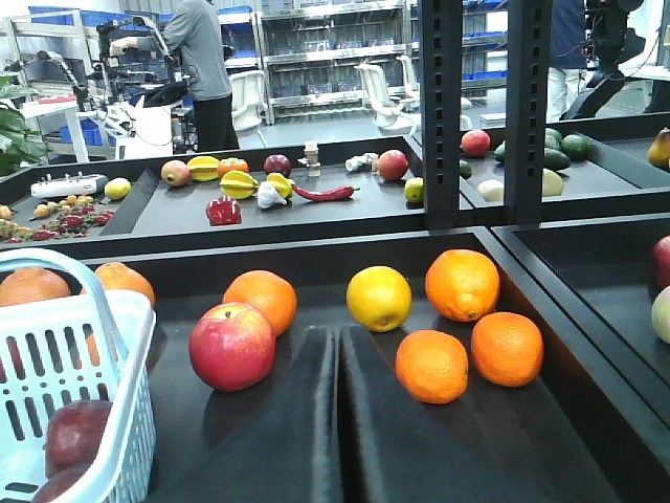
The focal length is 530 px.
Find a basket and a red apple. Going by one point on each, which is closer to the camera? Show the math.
Basket: pixel (47, 330), depth ≈ 51.0 cm
Red apple: pixel (231, 345), depth ≈ 57.2 cm
Compare the depths: 51.0 < 57.2
Closer: basket
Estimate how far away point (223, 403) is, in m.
0.590
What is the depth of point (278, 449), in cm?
7.2
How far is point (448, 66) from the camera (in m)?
0.770
